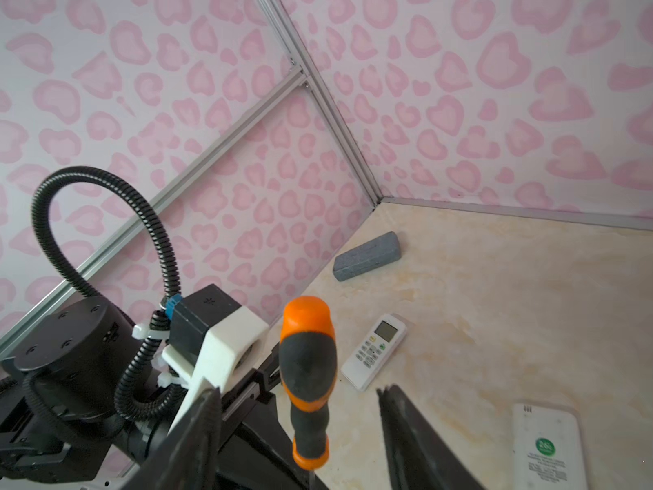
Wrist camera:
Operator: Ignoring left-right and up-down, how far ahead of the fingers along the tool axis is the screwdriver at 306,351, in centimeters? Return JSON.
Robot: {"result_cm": 1.5}
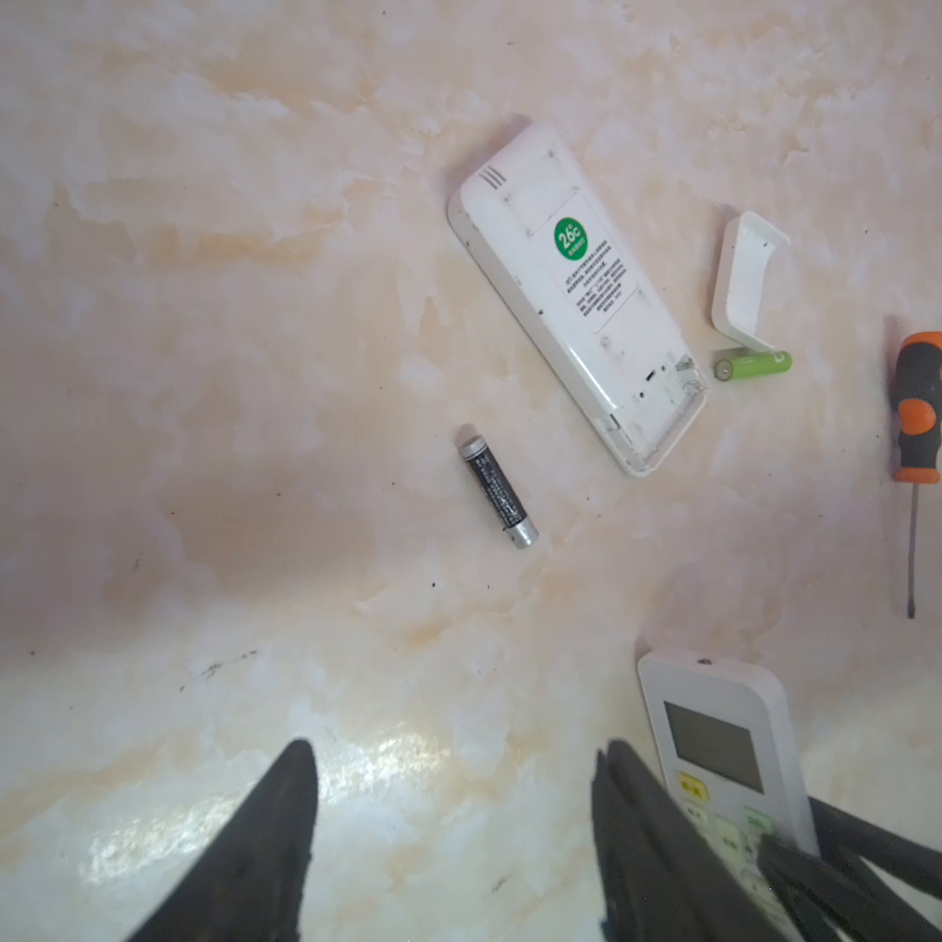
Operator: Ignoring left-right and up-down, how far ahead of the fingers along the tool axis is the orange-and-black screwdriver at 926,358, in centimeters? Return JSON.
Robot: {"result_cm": 22.0}
